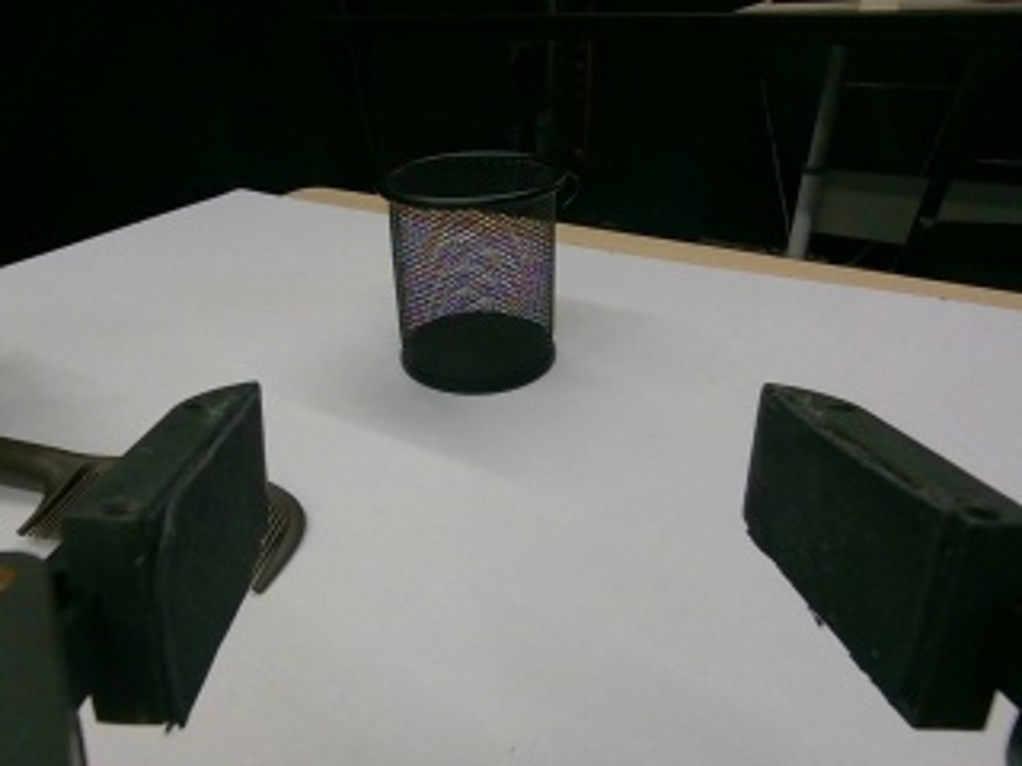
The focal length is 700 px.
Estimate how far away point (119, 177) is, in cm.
135.6
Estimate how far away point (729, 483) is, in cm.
27.7
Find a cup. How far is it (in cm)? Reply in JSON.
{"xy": [474, 199], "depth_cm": 29.3}
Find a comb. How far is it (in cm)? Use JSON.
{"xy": [46, 470], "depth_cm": 28.9}
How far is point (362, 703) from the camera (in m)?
0.204
